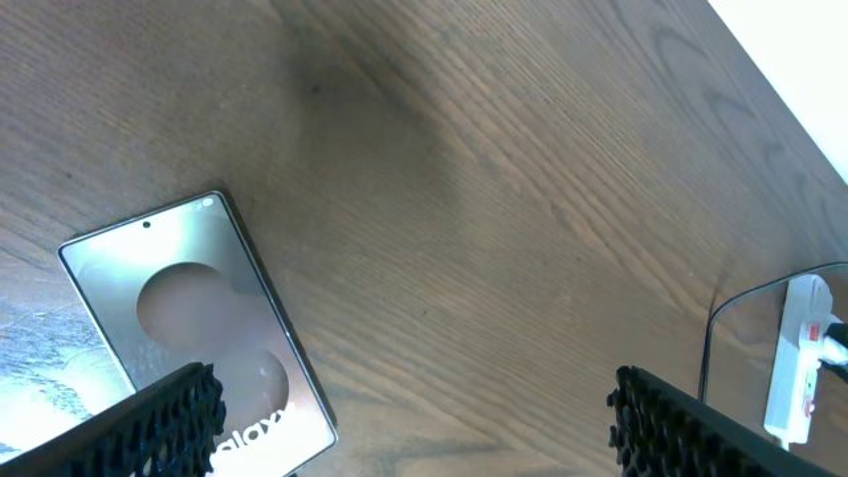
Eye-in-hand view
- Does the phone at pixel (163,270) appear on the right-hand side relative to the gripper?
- No
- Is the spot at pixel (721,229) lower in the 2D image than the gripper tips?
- No
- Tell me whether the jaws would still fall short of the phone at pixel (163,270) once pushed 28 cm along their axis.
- No
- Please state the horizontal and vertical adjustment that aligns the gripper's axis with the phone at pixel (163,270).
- 13.6 cm to the left and 4.0 cm down
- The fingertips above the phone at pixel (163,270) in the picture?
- No
